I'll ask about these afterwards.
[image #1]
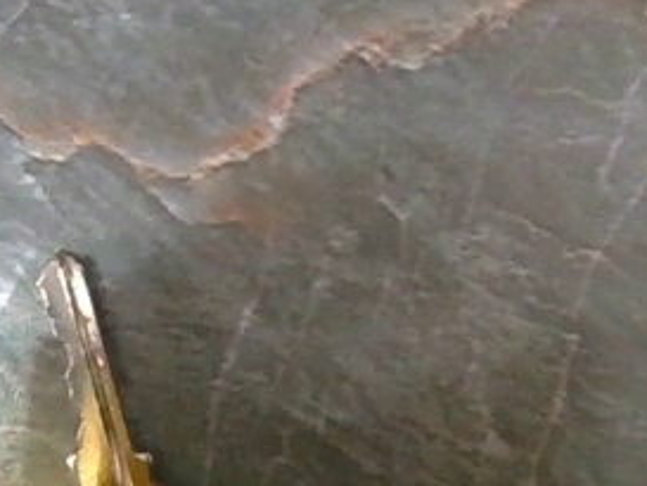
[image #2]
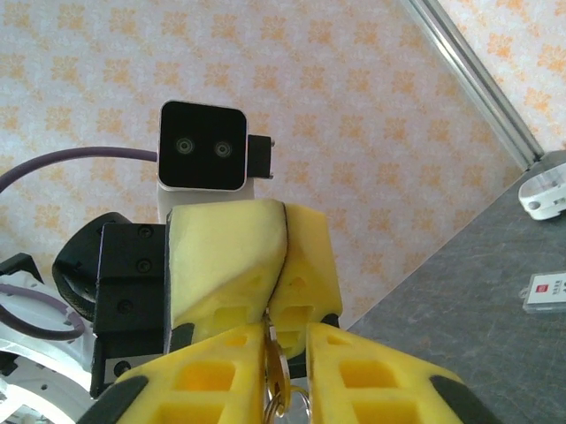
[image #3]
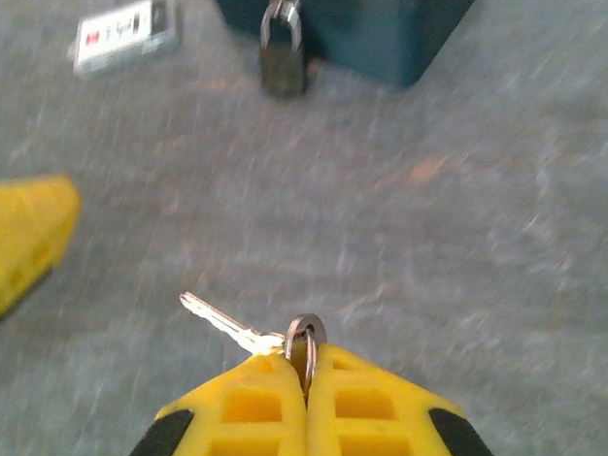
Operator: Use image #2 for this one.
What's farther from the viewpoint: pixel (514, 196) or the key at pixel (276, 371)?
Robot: pixel (514, 196)
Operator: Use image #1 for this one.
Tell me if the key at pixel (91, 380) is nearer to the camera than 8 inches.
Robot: yes
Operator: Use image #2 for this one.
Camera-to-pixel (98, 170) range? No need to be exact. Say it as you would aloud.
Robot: twenty-six inches
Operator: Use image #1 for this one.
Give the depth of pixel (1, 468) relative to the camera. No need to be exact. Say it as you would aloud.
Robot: four inches
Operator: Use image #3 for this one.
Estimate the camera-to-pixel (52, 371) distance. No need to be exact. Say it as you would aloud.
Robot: nine inches
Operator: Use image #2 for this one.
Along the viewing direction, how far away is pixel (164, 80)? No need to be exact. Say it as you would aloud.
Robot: twenty-six inches
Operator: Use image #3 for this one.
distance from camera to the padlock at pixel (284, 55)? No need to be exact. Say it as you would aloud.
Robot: nine inches
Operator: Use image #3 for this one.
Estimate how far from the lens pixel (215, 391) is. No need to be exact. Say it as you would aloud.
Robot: three inches
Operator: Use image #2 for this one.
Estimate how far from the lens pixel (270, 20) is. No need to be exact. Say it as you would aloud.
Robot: twenty-six inches
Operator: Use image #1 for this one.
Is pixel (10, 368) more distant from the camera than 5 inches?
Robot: no
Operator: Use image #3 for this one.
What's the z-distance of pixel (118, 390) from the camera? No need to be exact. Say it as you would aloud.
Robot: eight inches
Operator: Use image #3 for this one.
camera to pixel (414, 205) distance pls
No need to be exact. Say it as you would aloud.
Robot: eight inches
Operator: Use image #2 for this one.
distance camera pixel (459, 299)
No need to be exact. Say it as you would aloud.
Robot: twenty inches
